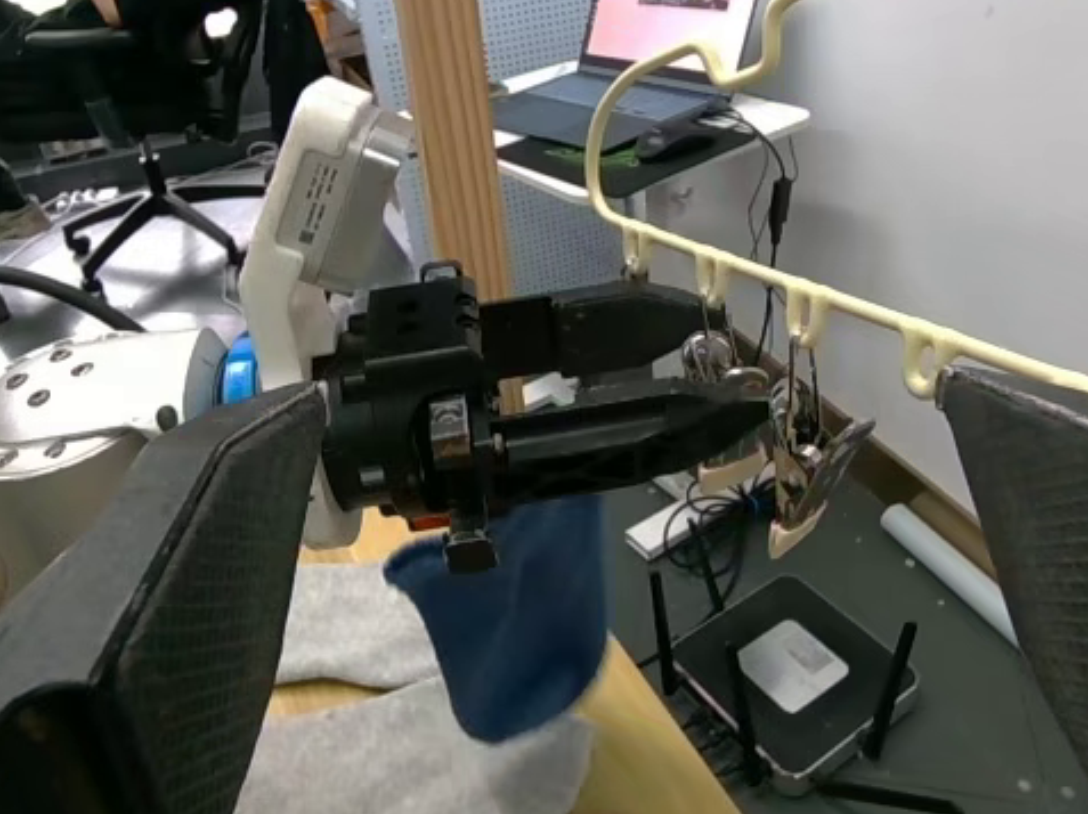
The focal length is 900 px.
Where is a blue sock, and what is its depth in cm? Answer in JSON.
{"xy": [518, 621], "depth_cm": 30.9}
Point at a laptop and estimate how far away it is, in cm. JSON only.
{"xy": [664, 19], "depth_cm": 141.1}
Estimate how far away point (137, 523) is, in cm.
7.0
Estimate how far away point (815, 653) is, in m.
1.097
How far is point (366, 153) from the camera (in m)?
0.203
